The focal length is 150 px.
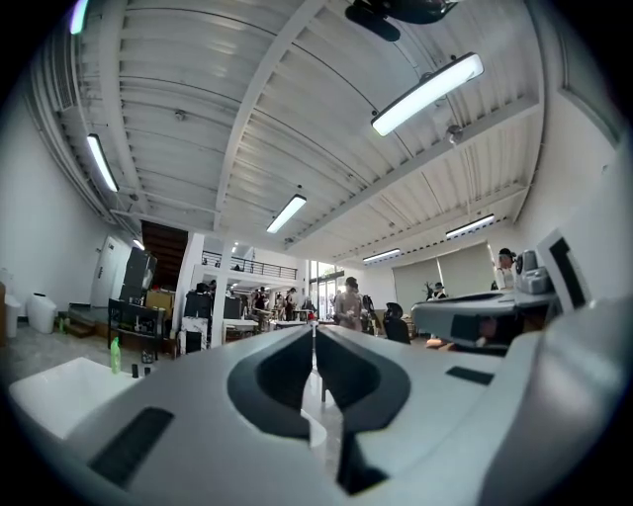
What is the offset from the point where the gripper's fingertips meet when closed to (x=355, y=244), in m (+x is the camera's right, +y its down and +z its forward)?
(1.152, -0.281, 3.966)

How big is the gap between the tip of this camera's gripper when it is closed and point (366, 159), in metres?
2.06

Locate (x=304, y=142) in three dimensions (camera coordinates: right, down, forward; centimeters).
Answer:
(-11.2, -124.1, 145.4)

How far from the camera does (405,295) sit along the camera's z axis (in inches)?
175.42

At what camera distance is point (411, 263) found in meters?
4.41

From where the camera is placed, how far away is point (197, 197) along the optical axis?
214.6cm

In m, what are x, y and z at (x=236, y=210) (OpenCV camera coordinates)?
(-1.462, -0.811, 2.585)

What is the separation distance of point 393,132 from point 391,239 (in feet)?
8.91

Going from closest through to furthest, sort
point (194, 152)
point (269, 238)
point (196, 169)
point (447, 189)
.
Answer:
1. point (194, 152)
2. point (196, 169)
3. point (447, 189)
4. point (269, 238)

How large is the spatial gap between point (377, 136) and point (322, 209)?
148.8 cm

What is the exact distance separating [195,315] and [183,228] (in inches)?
75.12

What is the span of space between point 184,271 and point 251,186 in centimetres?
243.0

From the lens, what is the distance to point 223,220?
2.90 m

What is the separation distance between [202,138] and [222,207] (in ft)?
3.96

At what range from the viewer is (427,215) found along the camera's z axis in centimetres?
267.2

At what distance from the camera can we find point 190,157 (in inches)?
55.99

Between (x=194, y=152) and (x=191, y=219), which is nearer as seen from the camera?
(x=194, y=152)

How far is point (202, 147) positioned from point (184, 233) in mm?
2547

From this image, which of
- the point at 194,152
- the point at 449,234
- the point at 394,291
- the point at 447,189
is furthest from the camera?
the point at 394,291

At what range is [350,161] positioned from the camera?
167.9cm

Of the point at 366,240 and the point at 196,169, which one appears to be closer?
the point at 196,169

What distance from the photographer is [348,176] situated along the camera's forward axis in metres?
1.91

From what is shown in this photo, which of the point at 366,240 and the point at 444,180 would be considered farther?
the point at 366,240

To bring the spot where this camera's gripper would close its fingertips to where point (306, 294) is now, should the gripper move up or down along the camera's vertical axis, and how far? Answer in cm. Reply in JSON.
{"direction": "down", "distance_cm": 137.0}

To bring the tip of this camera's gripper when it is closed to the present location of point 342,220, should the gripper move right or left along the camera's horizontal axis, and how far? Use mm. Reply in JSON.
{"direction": "right", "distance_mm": 577}

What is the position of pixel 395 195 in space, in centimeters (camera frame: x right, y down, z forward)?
(134.2, -95.6, 220.3)

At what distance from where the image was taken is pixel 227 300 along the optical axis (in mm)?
3019
